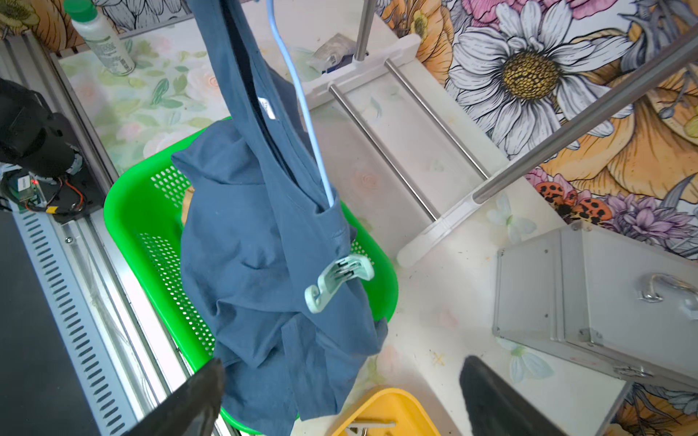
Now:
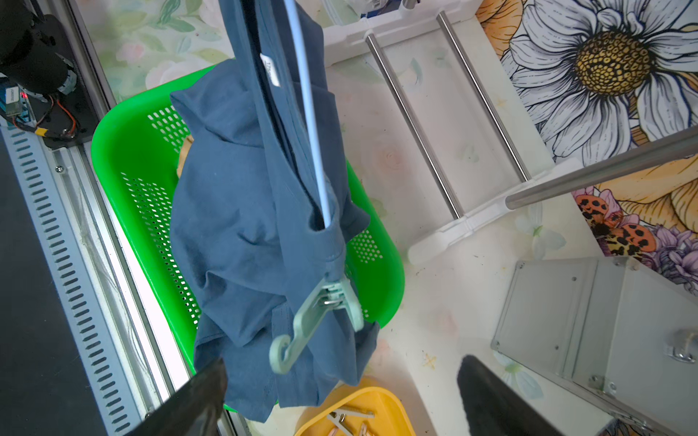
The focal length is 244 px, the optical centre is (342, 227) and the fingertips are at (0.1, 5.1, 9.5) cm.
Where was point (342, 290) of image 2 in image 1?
[353, 261]
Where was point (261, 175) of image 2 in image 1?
[258, 206]
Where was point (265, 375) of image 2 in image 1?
[283, 392]
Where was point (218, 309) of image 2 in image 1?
[231, 335]
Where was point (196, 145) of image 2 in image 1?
[197, 193]
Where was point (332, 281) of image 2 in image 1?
[342, 256]
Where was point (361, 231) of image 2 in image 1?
[351, 243]
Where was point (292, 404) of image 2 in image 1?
[313, 416]
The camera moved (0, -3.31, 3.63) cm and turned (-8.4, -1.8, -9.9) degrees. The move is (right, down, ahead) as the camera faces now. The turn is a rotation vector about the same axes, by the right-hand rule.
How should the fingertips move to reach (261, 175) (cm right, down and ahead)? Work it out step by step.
Same point in image 1: (258, 206)
Lens distortion: small, but non-square pixels can throw off triangulation
Depth by eye: about 26.2 cm
Right of the camera: about -8.7 cm
Down from the camera: about -5.2 cm
Offset = (right, down, depth) - fingertips = (-8.7, -5.2, 26.2) - (0.1, 5.1, 9.5) = (-8.8, -10.3, 16.7) cm
Between the fingers? no
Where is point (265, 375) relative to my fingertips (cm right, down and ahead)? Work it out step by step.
Same point in image 1: (283, 392)
Lens distortion: small
Corrected for the turn = (283, 392) rotated by (8.4, 1.8, 9.9) degrees = (273, 333)
Disparity in y = 333 - 375 = -42 px
Pixels from centre = 333 - 227 = 106 px
Depth = (focal length * move down - pixels from centre * move ahead) / disparity = (244 * (-3.31) - 106 * 3.63) / (-42) = (-807.64 - 384.78) / (-42) = -1192.42 / (-42) = 28.4 cm
Right of the camera: about -8.9 cm
Down from the camera: about 16.1 cm
Offset = (right, down, depth) - fingertips = (-8.9, 16.1, 28.4) - (0.1, 5.1, 9.5) = (-9.0, 11.0, 18.9) cm
Between the fingers? no
